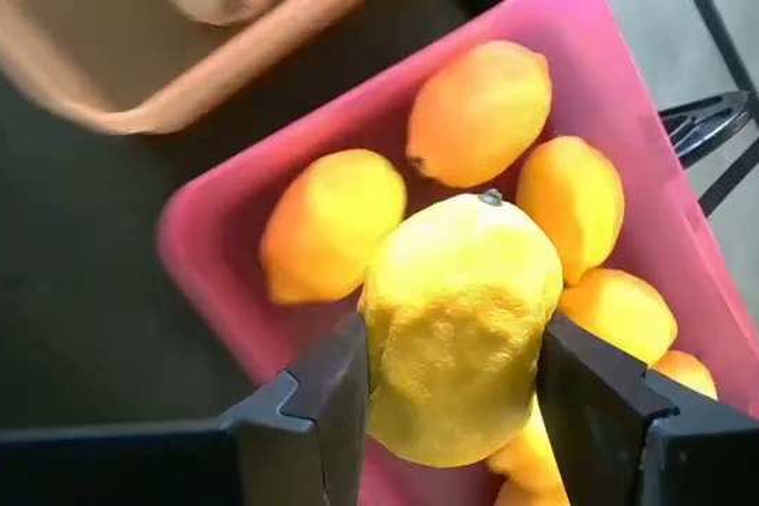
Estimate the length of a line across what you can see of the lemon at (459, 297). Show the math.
Real size ≈ 6.3 cm
Endpoints: (416, 461), (487, 192)
Size in the image = √((487 − 416)² + (461 − 192)²) = 278 px
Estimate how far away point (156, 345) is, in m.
0.193
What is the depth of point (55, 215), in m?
0.179
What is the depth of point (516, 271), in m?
0.095
